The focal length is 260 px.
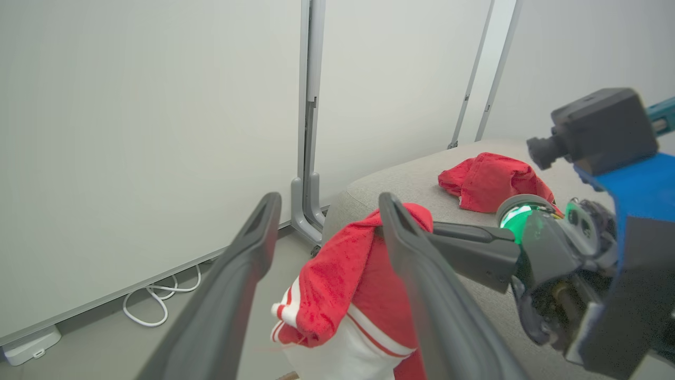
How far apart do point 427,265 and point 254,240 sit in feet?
0.162

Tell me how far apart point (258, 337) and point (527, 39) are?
1573 millimetres

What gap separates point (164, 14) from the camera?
48.0 cm

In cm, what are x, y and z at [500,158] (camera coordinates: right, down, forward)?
(29.0, -4.2, 45.6)

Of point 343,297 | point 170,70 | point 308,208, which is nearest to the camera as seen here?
point 343,297

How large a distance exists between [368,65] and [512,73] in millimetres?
830

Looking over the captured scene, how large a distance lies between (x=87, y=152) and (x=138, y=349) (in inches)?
17.56

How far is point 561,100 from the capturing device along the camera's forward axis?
108.9cm

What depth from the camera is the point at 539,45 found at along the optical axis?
1.113m

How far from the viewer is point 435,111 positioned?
4.256 ft

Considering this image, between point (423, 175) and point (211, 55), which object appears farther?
point (423, 175)

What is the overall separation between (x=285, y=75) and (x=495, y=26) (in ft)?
3.815

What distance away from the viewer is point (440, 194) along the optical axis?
55.9 centimetres

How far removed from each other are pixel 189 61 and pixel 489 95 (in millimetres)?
1385

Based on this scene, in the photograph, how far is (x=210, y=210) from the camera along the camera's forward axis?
696 millimetres

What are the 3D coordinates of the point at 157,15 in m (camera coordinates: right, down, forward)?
(-0.343, -0.318, 0.472)

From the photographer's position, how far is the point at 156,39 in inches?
19.11

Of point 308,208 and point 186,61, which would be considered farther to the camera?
point 308,208

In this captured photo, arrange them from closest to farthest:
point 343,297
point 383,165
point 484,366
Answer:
point 484,366 < point 343,297 < point 383,165

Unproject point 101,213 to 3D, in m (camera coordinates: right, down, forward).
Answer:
(-0.499, 0.066, 0.524)

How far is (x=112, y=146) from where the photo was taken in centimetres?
49.9

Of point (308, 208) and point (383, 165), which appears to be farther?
point (383, 165)

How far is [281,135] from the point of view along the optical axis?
765 millimetres
